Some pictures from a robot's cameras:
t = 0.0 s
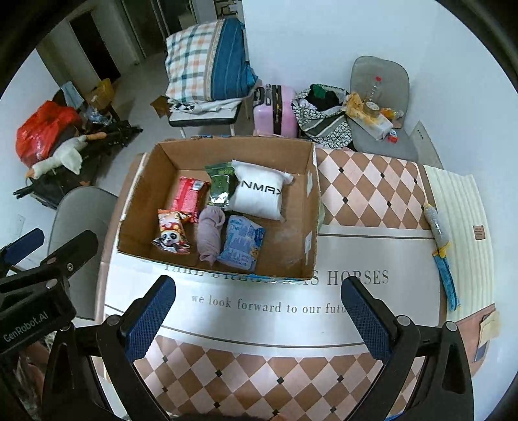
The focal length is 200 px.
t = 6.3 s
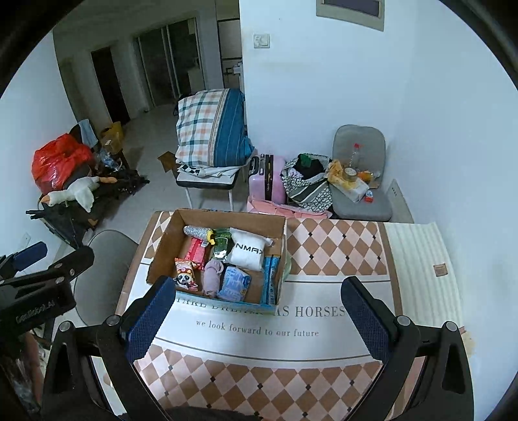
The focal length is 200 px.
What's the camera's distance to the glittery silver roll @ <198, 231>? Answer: about 56.3 centimetres
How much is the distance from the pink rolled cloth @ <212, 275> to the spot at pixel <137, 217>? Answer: about 147.9 centimetres
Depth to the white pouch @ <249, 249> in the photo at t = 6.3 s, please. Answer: about 51.5 centimetres
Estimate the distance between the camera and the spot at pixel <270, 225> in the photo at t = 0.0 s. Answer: about 38.3 centimetres
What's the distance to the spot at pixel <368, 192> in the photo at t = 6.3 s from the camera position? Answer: about 105.8 centimetres
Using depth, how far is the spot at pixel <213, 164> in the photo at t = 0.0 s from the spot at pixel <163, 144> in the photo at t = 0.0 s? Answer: about 11.9 centimetres
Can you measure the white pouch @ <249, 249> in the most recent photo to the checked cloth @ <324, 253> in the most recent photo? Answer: about 22.7 centimetres
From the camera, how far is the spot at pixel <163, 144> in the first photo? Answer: about 37.0 centimetres
